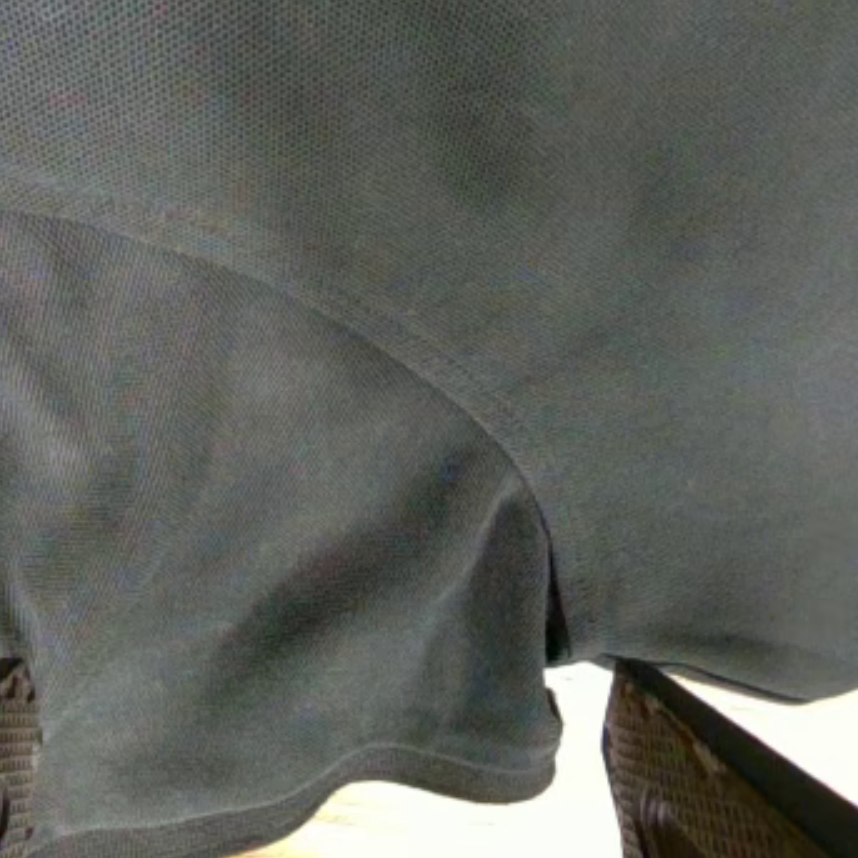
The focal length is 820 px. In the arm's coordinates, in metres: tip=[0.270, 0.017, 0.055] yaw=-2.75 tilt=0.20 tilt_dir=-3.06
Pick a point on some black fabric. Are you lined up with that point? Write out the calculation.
Black fabric: pixel (353, 298)
Going straight down, the gripper lands at: (255, 415)
Offset right in the image ≈ 0.018 m
Offset up in the image ≈ 0.022 m
Image right, in the arm's axes = (cos(yaw), sin(yaw)) = (cos(-2.75), sin(-2.75)) = (-0.924, -0.382)
Image up, in the arm's axes = (-sin(yaw), cos(yaw)) = (0.382, -0.924)
Move = offset right × image right + offset up × image up = 0.018 × (-0.924, -0.382) + 0.022 × (0.382, -0.924) = (-0.008, -0.027) m
Target = tip + move = (0.270, 0.017) + (-0.008, -0.027) = (0.262, -0.010) m
Distance to move = √((-0.008)² + (-0.027)²) = 0.028 m
Lined up (within 0.02 m)? 0.028 ≥ 0.02, so no
